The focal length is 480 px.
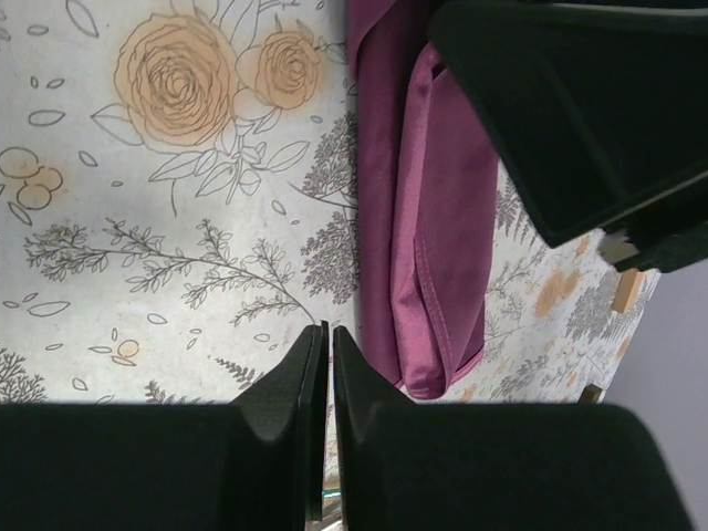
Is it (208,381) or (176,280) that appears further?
(208,381)

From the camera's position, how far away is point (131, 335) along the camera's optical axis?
0.17 metres

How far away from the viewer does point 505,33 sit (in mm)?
136

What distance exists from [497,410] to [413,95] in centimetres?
16.8

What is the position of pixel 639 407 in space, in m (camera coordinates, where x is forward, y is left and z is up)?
(0.778, -0.461, -0.230)

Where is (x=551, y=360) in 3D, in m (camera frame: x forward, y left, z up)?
(0.497, -0.203, -0.098)

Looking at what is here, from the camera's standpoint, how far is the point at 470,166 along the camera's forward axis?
0.805ft

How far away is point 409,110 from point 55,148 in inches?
4.87

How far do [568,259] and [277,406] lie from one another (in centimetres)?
39.7

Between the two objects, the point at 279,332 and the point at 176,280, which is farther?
the point at 279,332

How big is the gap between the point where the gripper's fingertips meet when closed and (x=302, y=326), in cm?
7.7

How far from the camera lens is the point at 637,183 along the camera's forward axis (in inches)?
5.00

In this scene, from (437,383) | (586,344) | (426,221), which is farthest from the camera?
(586,344)

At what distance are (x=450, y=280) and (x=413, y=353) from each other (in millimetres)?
44

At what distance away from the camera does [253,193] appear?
0.18m

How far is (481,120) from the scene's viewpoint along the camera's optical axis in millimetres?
147

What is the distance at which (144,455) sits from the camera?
3.1 centimetres

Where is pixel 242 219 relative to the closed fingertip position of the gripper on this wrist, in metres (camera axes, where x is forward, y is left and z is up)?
(0.030, 0.034, 0.038)

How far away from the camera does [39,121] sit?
0.405ft

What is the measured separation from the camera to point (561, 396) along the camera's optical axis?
22.77 inches

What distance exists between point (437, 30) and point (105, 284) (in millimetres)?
133

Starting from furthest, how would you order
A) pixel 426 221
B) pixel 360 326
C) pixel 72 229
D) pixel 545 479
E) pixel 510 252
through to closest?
pixel 510 252 → pixel 360 326 → pixel 426 221 → pixel 72 229 → pixel 545 479

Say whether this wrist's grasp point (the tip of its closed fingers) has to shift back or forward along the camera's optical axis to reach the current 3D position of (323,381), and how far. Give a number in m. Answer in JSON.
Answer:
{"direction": "back", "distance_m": 0.047}

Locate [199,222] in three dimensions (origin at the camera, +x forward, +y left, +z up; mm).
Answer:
(167, 55, 15)

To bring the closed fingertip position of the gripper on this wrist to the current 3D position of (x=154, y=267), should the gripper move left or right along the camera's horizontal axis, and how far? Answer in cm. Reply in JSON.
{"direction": "left", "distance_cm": 6.1}

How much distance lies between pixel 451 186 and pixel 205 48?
13.7 cm

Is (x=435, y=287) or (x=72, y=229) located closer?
(x=72, y=229)
